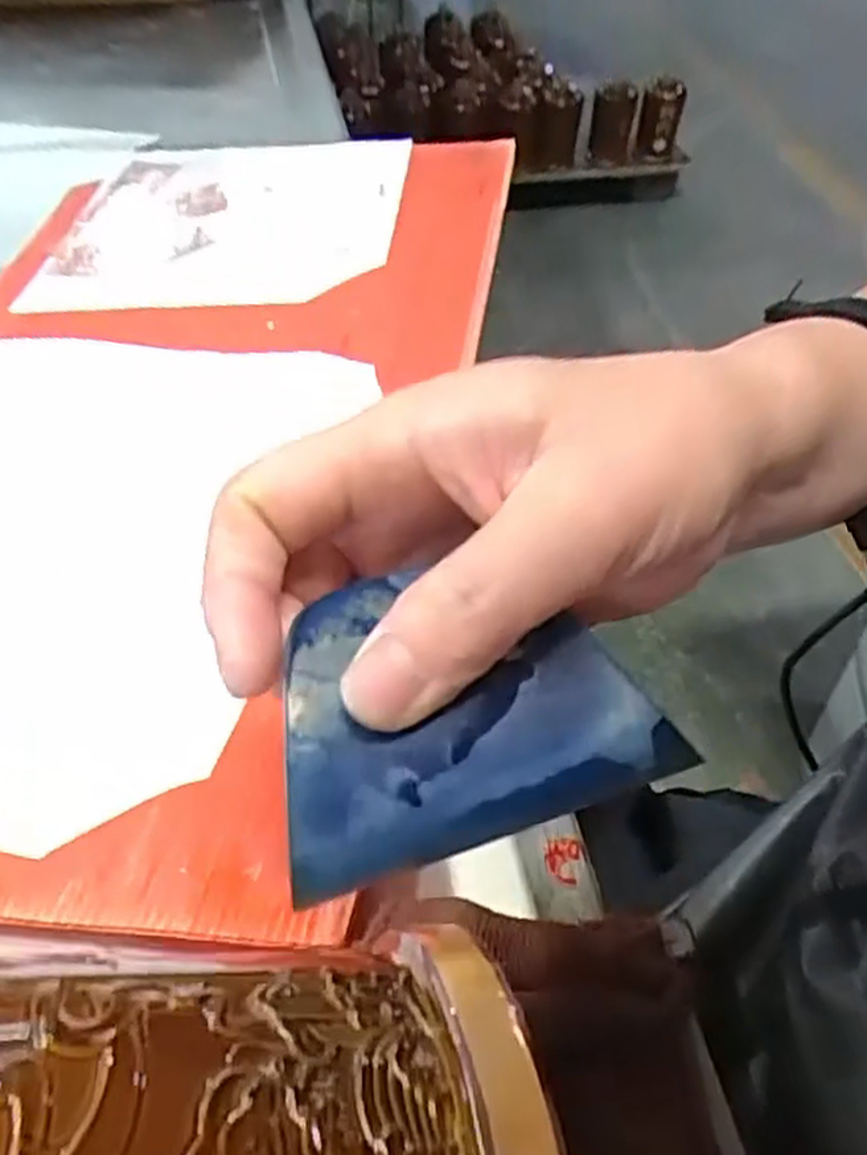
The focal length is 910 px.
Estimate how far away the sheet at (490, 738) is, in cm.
17.9
